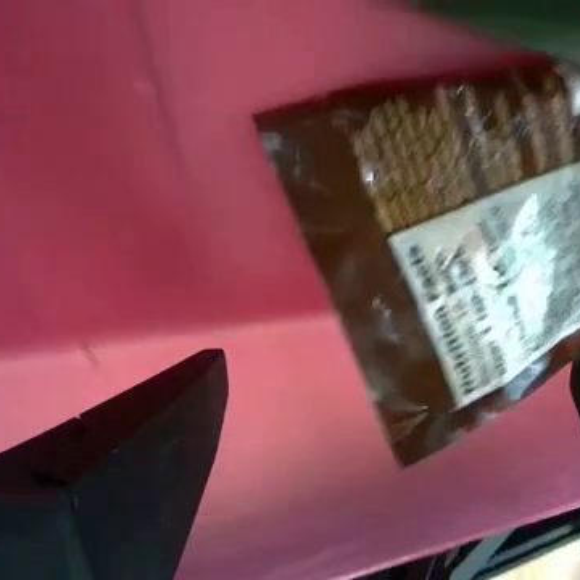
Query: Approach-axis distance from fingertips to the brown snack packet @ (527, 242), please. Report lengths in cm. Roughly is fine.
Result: Counting only the direction the gripper points, the brown snack packet @ (527, 242) is ahead of the jaw tips by 2cm.
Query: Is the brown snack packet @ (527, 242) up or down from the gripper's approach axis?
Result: For pointing at the brown snack packet @ (527, 242), the required vertical shift in the gripper frame is up.
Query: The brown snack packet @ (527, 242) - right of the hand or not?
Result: yes
